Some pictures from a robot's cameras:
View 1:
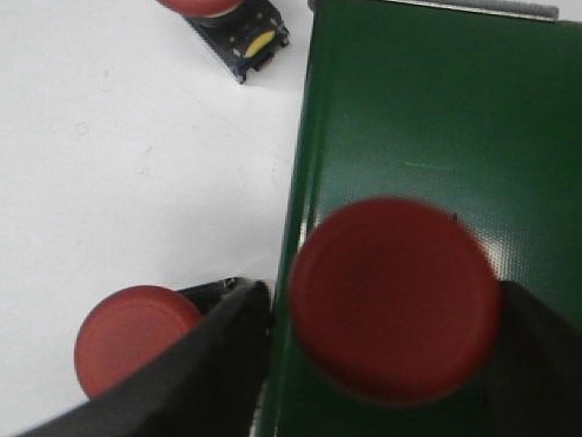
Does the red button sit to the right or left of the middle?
right

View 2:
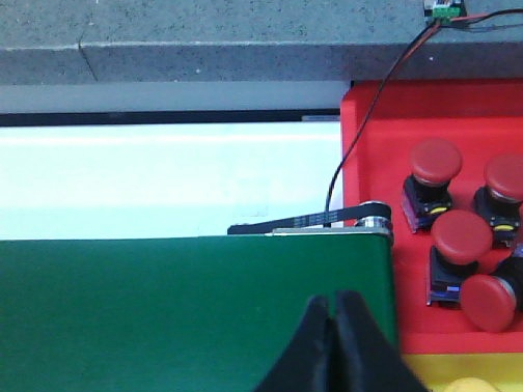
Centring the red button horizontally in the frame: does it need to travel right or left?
left

